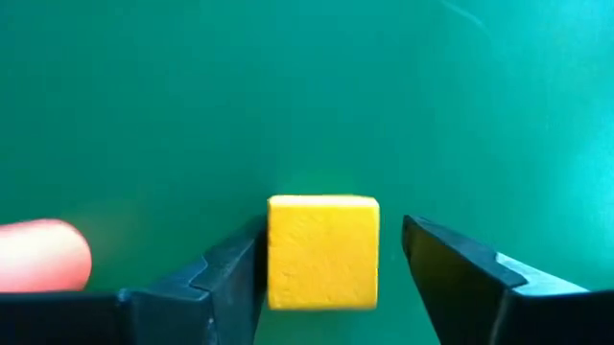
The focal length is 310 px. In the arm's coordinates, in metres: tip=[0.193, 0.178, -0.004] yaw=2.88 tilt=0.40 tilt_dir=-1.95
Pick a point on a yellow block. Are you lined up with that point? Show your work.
Yellow block: at (322, 225)
Going straight down, the gripper lands at: (344, 227)
Error right in the image ≈ -0.010 m
Error up in the image ≈ 0.005 m
Image right, in the arm's axes = (cos(yaw), sin(yaw)) = (cos(2.88), sin(2.88)) = (-0.966, 0.259)
Image up, in the arm's axes = (-sin(yaw), cos(yaw)) = (-0.259, -0.966)
Move = error right × image right + error up × image up = -0.010 × (-0.966, 0.259) + 0.005 × (-0.259, -0.966) = (0.008, -0.007) m
Goal = tip + move = (0.193, 0.178) + (0.008, -0.007) = (0.201, 0.171) m
Distance to move = √(0.008² + (-0.007)²) = 0.011 m
Lined up (within 0.02 m)? 0.011 < 0.02, so yes
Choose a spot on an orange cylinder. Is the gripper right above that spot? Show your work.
Orange cylinder: at (45, 254)
Going straight down, the gripper lands at: (344, 227)
Error right in the image ≈ -0.087 m
Error up in the image ≈ -0.006 m
Image right, in the arm's axes = (cos(yaw), sin(yaw)) = (cos(2.88), sin(2.88)) = (-0.966, 0.259)
Image up, in the arm's axes = (-sin(yaw), cos(yaw)) = (-0.259, -0.966)
Move = error right × image right + error up × image up = -0.087 × (-0.966, 0.259) + (-0.006) × (-0.259, -0.966) = (0.086, -0.017) m
Goal = tip + move = (0.193, 0.178) + (0.086, -0.017) = (0.279, 0.161) m
Distance to move = √(0.086² + (-0.017)²) = 0.088 m
Lined up (within 0.02 m)? 0.088 ≥ 0.02, so no
